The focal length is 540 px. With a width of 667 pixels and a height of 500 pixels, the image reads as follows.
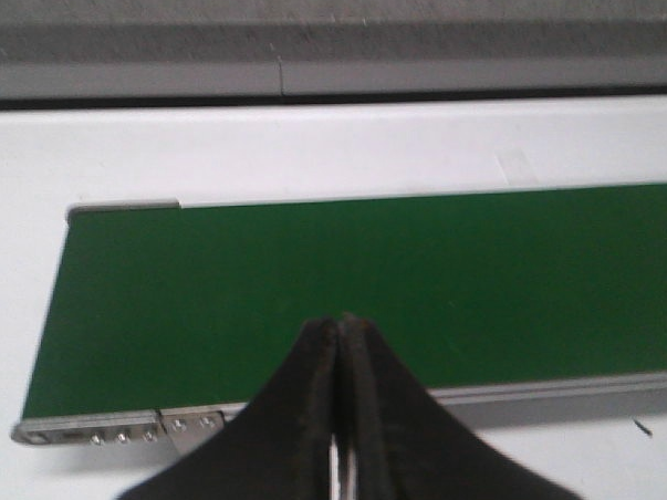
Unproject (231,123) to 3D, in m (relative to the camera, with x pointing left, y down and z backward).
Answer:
(0.104, -0.130, -0.552)

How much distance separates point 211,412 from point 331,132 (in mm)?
327

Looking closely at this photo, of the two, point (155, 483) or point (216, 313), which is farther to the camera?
point (216, 313)

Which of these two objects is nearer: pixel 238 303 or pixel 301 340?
pixel 301 340

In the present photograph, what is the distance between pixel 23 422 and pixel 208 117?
1.134 feet

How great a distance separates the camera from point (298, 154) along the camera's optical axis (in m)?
0.530

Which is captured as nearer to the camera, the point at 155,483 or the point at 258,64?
the point at 155,483

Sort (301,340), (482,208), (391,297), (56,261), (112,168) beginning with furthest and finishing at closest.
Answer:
(112,168)
(56,261)
(482,208)
(391,297)
(301,340)

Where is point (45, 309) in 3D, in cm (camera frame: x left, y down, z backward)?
(21.6, 4.4, -41.4)

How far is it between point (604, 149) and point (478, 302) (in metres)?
0.295

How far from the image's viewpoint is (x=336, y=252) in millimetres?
376

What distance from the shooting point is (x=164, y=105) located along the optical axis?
0.567 m

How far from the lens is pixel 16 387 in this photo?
379 mm

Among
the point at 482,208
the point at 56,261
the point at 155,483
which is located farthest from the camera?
the point at 56,261

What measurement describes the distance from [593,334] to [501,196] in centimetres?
12.1

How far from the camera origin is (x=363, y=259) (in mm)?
374

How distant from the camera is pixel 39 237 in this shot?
1.488 ft

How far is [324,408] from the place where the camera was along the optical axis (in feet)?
0.279

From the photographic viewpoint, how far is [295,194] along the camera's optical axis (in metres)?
0.499

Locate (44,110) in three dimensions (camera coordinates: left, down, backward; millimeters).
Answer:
(298, -145, -562)

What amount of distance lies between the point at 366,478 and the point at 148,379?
273mm

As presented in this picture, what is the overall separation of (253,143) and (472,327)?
298 millimetres

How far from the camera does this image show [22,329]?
0.403 metres
